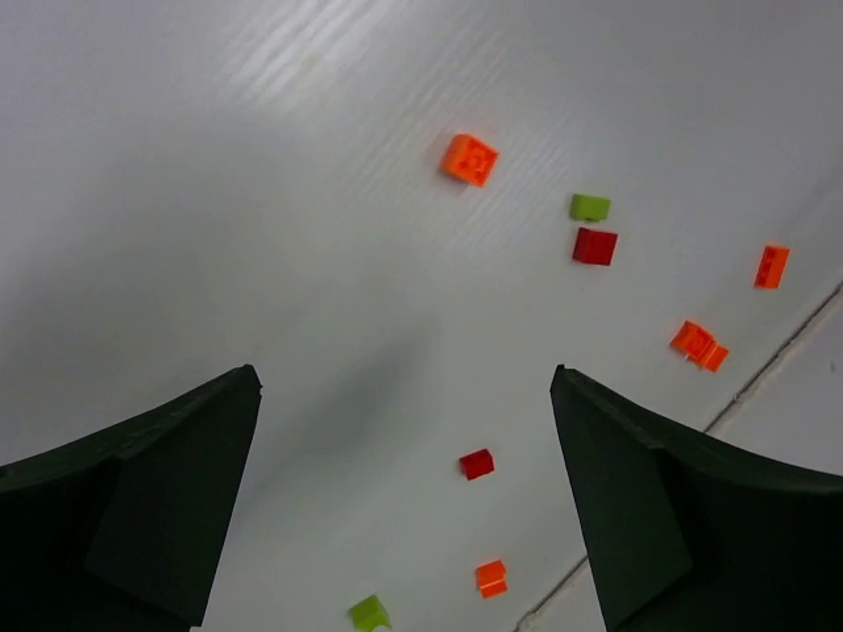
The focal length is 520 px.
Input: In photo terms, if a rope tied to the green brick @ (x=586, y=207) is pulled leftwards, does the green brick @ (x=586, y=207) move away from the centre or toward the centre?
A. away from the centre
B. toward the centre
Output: B. toward the centre
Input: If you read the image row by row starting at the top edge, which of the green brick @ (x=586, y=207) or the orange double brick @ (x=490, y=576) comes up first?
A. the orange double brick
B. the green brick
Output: B. the green brick
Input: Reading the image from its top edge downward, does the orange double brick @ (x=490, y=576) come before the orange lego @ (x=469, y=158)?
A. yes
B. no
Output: B. no
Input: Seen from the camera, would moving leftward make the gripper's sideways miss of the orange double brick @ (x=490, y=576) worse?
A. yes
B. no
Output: A. yes
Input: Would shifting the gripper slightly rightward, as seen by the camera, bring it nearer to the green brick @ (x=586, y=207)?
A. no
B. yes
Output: B. yes
